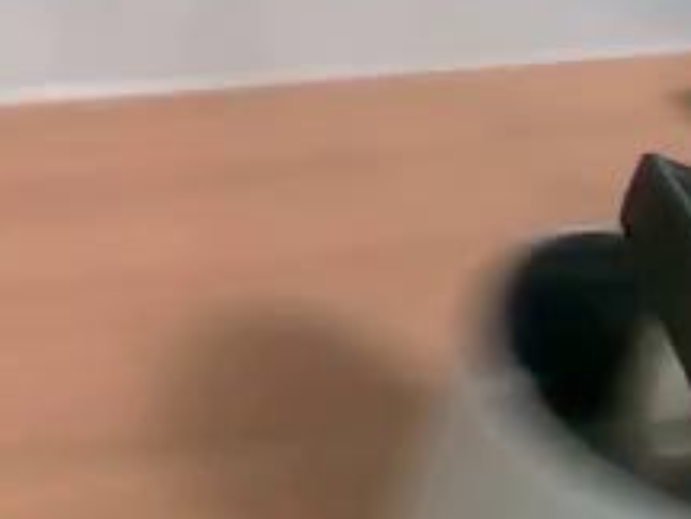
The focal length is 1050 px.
please estimate depth for pixel (228, 14)
A) 1696 millimeters
B) 849 millimeters
Answer: B
How much distance separates the camera from pixel (449, 254)?
A) 254 millimeters
B) 145 millimeters
C) 778 millimeters
D) 445 millimeters
Answer: C
From where the camera stands, is pixel (17, 360) or pixel (4, 33) closer?
A) pixel (4, 33)
B) pixel (17, 360)
Answer: B
Which is the far one, pixel (539, 174) or pixel (4, 459)?
A) pixel (4, 459)
B) pixel (539, 174)
Answer: B
Can you tell how far pixel (100, 261) is from the camera?
A) 1943 millimeters
B) 701 millimeters
C) 1167 millimeters
Answer: B
Give me the direct distance from pixel (539, 174) to pixel (449, 254).
A) 93 millimeters
B) 249 millimeters
C) 57 millimeters
D) 153 millimeters
Answer: D
How distant is pixel (4, 459) from pixel (17, 360)?
A) 38 millimeters
B) 76 millimeters
Answer: B
